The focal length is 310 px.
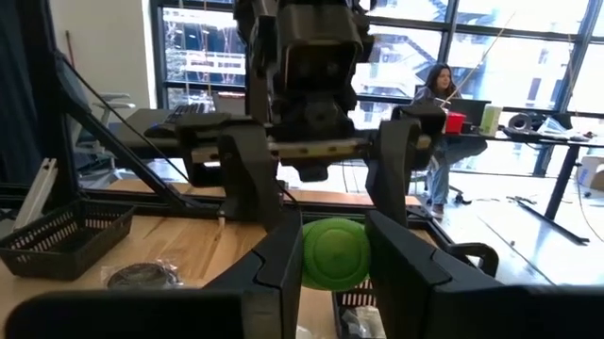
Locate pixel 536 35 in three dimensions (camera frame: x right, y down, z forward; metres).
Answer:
(2.472, -1.455, 3.269)

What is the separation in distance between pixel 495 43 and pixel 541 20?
0.509 metres

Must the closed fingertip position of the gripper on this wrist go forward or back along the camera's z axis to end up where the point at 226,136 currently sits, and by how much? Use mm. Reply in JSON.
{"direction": "forward", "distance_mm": 73}

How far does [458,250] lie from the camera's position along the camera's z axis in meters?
0.527

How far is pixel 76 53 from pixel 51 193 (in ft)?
10.996

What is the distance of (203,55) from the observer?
3386mm

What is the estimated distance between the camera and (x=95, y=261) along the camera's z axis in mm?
454

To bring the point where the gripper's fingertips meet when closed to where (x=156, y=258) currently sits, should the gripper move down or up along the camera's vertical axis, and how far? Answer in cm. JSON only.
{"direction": "down", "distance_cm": 12.3}

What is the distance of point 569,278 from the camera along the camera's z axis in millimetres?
1941

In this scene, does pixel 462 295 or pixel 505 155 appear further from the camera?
pixel 505 155

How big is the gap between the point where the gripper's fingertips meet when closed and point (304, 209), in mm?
561

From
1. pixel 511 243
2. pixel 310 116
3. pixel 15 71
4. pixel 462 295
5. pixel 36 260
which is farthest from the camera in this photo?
pixel 511 243

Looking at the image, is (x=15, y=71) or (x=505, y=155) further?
(x=505, y=155)

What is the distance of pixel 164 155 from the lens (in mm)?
856

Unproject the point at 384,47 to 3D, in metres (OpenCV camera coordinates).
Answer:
(0.840, -1.342, 3.344)

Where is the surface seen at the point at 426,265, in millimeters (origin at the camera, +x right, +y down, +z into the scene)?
(26, 21, 66)

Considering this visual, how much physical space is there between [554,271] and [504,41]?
2502mm

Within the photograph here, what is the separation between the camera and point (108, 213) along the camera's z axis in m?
0.550

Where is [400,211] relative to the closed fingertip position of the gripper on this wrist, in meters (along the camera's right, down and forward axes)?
(0.041, 0.005, 0.059)

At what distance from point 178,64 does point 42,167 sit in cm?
324.8

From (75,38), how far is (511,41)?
4.549 m

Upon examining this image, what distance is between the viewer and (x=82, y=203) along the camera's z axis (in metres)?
0.545

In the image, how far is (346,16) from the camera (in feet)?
0.626

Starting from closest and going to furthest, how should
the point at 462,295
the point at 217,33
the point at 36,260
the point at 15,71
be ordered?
the point at 462,295
the point at 36,260
the point at 15,71
the point at 217,33

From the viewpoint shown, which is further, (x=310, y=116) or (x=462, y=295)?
(x=310, y=116)

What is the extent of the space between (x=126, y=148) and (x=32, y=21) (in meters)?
0.238

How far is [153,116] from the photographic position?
44.82 inches
